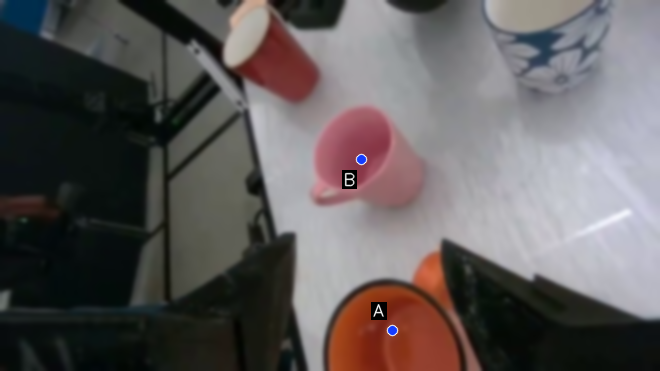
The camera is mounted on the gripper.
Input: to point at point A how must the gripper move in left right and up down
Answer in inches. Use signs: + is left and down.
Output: (-1.9, 7.5)
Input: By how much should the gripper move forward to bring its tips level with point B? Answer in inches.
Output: 10.9
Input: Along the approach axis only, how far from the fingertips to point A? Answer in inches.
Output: 6.3
